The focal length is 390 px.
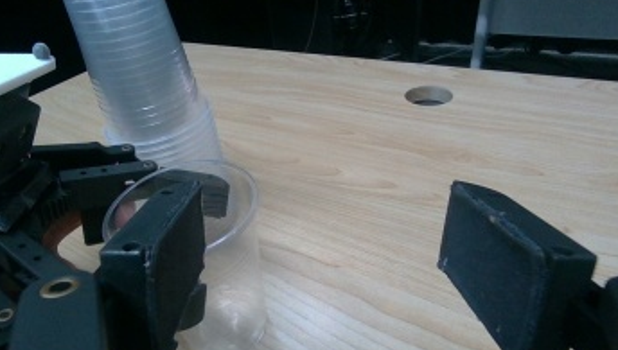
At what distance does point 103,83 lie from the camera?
0.22 metres

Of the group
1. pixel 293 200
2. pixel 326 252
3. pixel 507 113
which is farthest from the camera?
pixel 507 113

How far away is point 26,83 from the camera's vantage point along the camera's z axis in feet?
0.57

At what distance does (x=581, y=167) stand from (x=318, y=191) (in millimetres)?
204

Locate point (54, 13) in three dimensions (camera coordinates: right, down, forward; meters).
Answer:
(-0.715, -0.455, 1.066)

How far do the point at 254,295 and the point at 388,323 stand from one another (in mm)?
80

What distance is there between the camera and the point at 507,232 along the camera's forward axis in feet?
0.22

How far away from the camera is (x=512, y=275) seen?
66 mm

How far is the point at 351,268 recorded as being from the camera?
0.25 metres

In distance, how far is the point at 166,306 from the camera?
0.251ft

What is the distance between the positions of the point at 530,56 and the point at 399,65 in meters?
1.75

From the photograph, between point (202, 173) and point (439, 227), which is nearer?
point (202, 173)

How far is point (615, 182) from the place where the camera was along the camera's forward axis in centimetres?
29.8

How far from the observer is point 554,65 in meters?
1.84

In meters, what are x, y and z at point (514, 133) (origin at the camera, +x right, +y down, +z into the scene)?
(0.184, -0.037, 0.364)

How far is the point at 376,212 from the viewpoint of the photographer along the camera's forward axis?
29.5 cm

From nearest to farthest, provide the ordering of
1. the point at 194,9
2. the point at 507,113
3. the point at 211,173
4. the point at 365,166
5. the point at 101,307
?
the point at 101,307
the point at 211,173
the point at 365,166
the point at 507,113
the point at 194,9

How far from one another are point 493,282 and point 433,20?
2.25m

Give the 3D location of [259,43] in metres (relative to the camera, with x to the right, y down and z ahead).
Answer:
(-0.215, -0.564, 1.693)

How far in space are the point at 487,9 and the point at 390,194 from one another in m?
1.54

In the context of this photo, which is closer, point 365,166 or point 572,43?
point 365,166

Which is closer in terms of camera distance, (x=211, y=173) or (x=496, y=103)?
(x=211, y=173)

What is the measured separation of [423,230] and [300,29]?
1488 millimetres
